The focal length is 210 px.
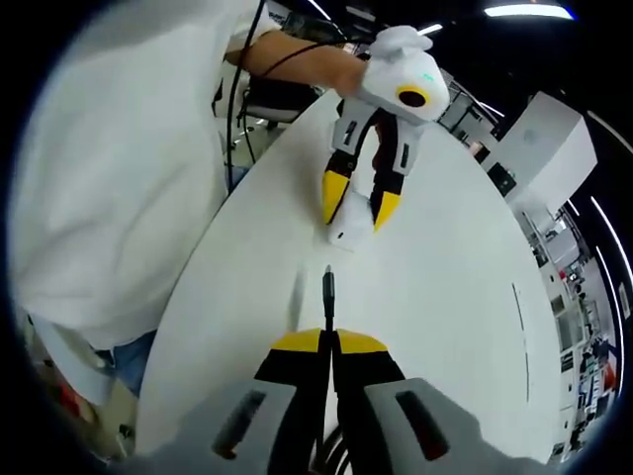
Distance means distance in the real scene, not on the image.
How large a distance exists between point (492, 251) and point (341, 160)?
42.7 centimetres

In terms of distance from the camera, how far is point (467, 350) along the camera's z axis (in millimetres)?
187

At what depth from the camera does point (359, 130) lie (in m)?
0.169

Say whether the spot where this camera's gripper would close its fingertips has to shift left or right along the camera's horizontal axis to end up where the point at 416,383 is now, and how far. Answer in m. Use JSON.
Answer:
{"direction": "right", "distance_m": 0.022}

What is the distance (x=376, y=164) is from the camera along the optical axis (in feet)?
0.691

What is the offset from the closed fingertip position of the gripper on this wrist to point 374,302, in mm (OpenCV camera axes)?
(30, 1, 54)

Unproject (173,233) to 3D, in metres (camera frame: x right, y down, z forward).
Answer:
(-0.128, -0.006, 0.138)

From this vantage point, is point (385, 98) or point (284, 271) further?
point (284, 271)

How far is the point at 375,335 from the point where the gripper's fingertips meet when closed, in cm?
5.1

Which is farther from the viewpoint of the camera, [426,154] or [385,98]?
[426,154]

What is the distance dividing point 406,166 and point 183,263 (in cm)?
22.8

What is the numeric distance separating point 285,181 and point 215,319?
16.3 cm

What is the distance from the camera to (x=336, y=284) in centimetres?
17.8

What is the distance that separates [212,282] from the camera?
13.5 centimetres

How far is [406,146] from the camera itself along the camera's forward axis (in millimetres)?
182

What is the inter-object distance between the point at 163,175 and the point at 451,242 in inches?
15.06

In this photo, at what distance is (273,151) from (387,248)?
0.189m

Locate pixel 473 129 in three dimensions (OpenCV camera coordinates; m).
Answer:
(3.846, -2.953, 3.976)

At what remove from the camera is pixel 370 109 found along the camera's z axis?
16.1 cm

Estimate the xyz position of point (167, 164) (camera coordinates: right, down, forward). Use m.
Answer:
(-0.130, -0.061, 0.124)

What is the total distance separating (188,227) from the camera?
0.153 m

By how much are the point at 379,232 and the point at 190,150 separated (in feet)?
0.721

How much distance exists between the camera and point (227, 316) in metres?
0.127

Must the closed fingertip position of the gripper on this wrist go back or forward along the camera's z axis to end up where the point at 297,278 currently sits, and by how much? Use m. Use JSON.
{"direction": "forward", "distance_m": 0.039}

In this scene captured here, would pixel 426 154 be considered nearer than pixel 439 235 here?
No

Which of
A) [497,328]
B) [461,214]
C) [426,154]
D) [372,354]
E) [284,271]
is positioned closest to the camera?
[372,354]

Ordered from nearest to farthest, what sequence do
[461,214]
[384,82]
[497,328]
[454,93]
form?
[384,82], [497,328], [461,214], [454,93]
